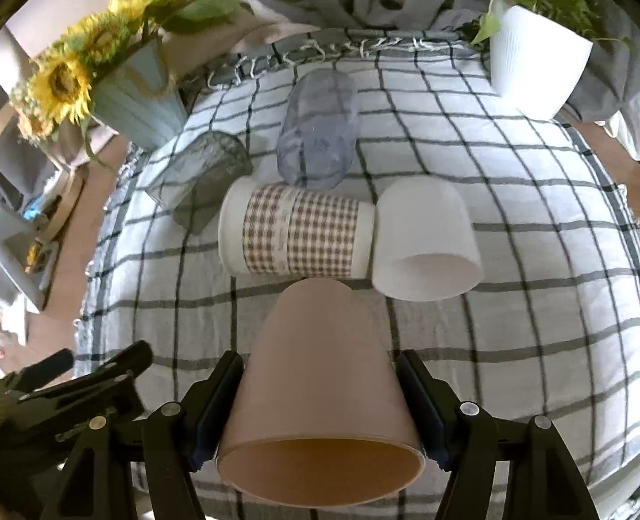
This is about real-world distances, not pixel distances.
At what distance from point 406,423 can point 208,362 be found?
0.173 m

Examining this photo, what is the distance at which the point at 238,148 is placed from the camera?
0.232 metres

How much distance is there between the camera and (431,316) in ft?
0.577

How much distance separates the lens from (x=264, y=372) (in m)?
0.085

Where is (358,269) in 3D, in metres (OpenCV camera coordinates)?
(0.024, 0.006, 0.168)

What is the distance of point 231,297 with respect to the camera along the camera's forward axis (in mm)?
213

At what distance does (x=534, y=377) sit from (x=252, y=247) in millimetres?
219

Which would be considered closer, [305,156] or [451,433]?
[451,433]

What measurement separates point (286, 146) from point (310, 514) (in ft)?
0.911

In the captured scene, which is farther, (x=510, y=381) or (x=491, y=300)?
(x=491, y=300)

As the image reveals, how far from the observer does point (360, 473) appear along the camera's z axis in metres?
0.087

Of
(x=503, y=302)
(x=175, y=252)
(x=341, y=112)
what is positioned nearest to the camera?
(x=503, y=302)

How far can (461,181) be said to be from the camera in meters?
0.217

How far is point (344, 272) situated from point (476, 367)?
113mm

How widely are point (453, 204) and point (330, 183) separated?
114 mm

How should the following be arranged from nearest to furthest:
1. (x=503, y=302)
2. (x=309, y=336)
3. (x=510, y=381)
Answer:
(x=309, y=336)
(x=510, y=381)
(x=503, y=302)

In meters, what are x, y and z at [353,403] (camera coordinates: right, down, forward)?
(0.010, 0.040, 0.069)

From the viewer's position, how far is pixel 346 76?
0.225m

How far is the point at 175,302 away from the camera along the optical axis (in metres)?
0.222

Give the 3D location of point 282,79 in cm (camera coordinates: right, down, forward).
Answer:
(-5.6, -27.8, 34.9)

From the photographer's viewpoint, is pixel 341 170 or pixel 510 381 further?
pixel 341 170

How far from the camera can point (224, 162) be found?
0.234m

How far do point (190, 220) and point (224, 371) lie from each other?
8.40 inches
